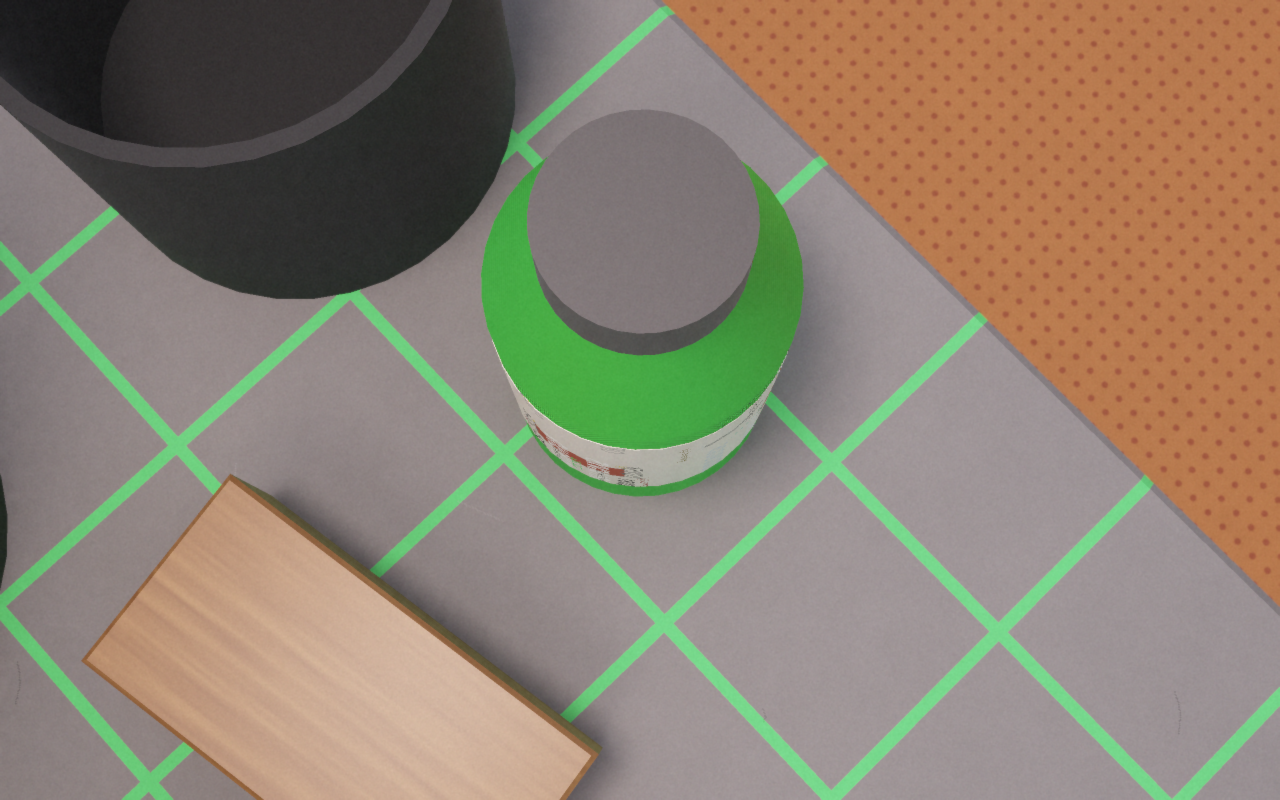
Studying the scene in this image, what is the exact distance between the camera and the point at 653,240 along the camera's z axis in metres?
0.196

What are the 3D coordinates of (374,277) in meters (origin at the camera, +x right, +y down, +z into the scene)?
(-0.050, -0.023, 0.290)

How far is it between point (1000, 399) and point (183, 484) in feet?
0.509

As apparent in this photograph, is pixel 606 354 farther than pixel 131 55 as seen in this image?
No

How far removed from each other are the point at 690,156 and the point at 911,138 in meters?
1.014

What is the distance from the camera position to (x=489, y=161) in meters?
0.288

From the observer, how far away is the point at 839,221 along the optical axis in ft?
0.974

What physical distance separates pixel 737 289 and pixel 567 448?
0.063 metres

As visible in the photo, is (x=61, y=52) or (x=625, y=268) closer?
(x=625, y=268)

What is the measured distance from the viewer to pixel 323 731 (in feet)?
0.814

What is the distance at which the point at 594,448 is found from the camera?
0.237m

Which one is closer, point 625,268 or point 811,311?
point 625,268

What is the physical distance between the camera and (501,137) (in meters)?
0.291

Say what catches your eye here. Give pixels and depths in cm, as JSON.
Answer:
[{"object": "bottle", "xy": [642, 301], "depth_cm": 19.4}]

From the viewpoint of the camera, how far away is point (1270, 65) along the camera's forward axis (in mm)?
1189

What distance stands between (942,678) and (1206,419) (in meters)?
0.931

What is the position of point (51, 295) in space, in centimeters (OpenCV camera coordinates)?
(-11.3, -2.0, 29.4)

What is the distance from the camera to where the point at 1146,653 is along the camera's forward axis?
0.282 metres
